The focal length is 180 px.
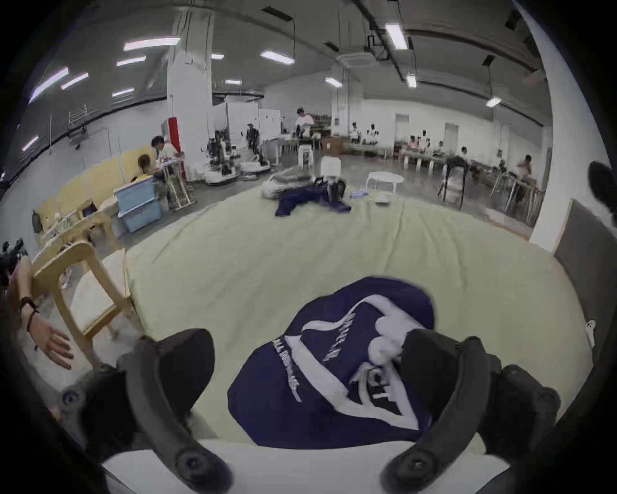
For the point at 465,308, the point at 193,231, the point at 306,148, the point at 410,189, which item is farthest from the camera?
the point at 306,148

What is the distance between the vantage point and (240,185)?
10.120ft

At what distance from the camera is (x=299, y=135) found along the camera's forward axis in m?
4.783

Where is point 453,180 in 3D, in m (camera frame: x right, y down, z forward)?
(2.343, -1.090, 2.222)

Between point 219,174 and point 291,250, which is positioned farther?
point 219,174

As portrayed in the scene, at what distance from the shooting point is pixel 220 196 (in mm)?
2658

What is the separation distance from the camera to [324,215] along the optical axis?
66.2cm

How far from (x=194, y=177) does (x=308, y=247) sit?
4212 mm

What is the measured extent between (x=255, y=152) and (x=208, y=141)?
42.65 inches

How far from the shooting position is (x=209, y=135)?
326.1 cm

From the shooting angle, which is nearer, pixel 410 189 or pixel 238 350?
pixel 238 350

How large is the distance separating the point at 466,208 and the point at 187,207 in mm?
4366

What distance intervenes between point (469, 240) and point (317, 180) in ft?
2.330

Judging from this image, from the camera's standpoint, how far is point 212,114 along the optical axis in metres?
3.071

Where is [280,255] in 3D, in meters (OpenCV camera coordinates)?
(-0.072, 0.021, 0.466)

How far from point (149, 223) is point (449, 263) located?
309.4cm

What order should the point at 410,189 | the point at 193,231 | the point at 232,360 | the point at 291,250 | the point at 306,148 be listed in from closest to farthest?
the point at 232,360 → the point at 291,250 → the point at 193,231 → the point at 410,189 → the point at 306,148

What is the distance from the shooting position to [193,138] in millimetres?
3064

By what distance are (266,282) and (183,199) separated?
9.717 feet

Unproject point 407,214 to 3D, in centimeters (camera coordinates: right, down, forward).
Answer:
(40.3, -13.4, 66.9)

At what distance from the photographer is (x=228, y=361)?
237mm

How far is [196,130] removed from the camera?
3031mm

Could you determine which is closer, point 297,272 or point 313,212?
point 297,272
